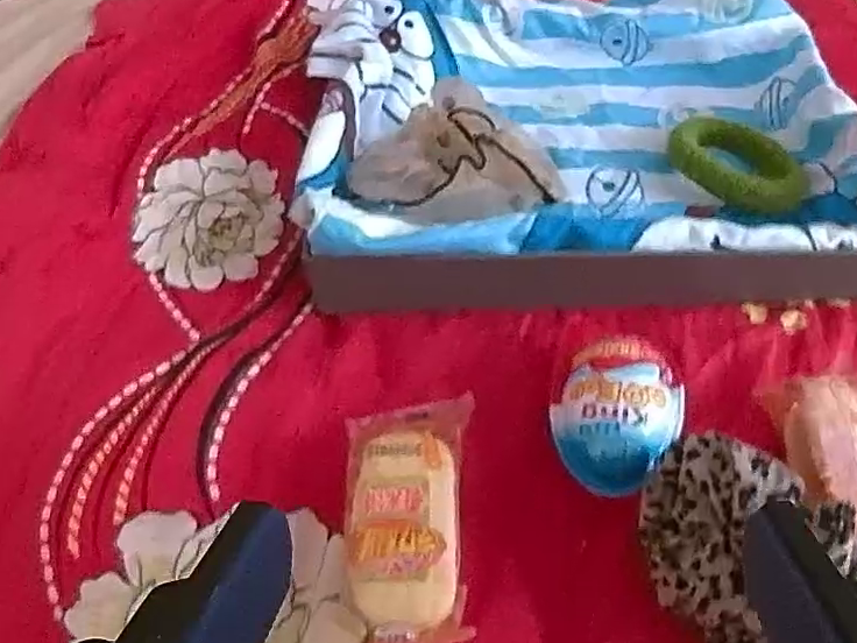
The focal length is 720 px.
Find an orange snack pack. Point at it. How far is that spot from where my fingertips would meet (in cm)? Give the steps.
Where the fingertips would meet: pixel (522, 507), depth: about 13.1 cm
Orange snack pack: pixel (408, 454), depth: about 25.9 cm
Forward = object depth - fingertip depth = 25.9 - 13.1 = 12.8 cm
Right of the fingertips: about -4.2 cm
Down from the fingertips: about 1.5 cm
Straight-line distance = sqrt(forward^2 + right^2 + down^2) = sqrt(12.8^2 + (-4.2)^2 + 1.5^2) = 13.6 cm
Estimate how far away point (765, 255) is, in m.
0.322
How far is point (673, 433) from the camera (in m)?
0.276
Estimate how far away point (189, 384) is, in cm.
28.8
